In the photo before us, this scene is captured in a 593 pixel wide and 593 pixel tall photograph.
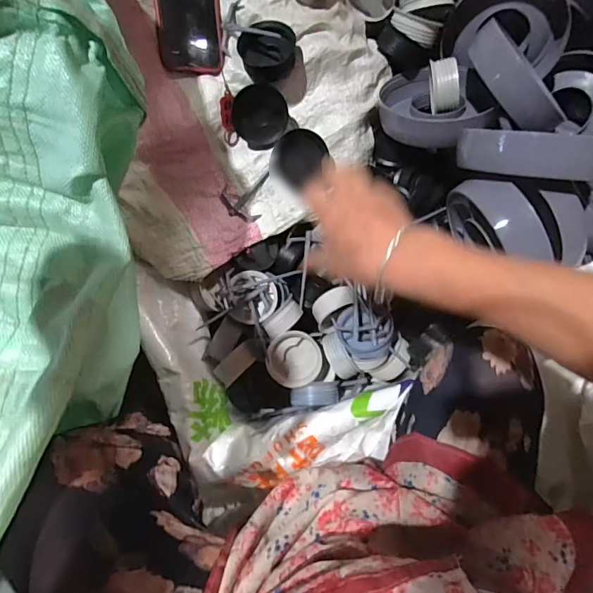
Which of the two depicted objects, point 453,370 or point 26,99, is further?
point 453,370

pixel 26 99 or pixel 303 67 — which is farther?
pixel 303 67

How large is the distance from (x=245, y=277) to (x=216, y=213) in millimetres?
99

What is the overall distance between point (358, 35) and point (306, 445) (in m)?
0.566

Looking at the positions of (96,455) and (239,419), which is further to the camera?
(239,419)

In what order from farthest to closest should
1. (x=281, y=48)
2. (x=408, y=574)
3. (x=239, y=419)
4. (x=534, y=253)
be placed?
1. (x=239, y=419)
2. (x=281, y=48)
3. (x=534, y=253)
4. (x=408, y=574)

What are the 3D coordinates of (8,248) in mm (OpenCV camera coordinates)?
(-264, -44, 379)

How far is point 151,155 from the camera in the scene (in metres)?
0.535

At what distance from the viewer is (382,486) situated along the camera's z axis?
443 millimetres

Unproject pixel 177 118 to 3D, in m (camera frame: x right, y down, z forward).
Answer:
(-0.152, -0.228, 0.530)

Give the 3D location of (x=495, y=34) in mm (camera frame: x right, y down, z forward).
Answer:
(238, -314, 495)

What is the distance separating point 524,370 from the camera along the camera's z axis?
42.0 cm

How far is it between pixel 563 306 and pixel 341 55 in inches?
17.39

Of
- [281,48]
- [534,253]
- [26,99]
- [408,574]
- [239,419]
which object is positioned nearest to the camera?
[408,574]

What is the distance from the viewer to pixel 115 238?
0.363 meters

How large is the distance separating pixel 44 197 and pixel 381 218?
0.974 feet

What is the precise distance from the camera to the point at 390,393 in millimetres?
555

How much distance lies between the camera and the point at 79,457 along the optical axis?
37.4 centimetres

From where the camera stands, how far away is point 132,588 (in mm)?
351

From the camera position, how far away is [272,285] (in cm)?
60.3

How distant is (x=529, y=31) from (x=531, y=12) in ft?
0.072

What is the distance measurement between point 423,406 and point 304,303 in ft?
0.737

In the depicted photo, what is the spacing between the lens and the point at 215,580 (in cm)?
39.8
